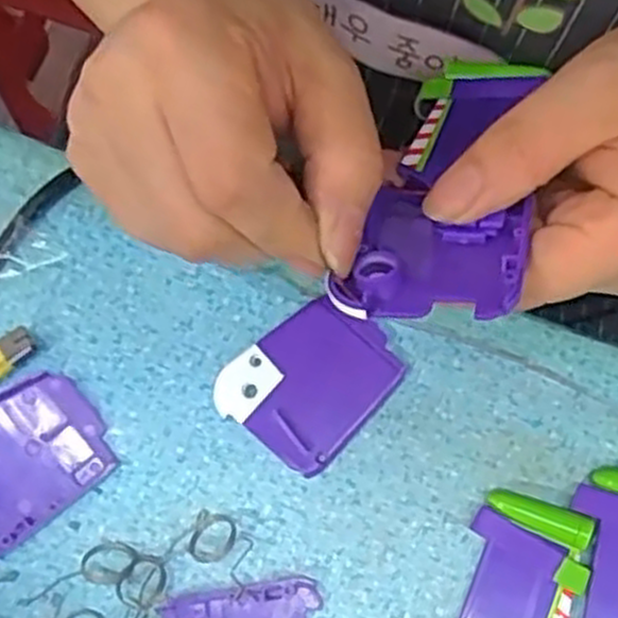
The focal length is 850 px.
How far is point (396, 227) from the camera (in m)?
0.25
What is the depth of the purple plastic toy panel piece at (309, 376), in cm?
32.1
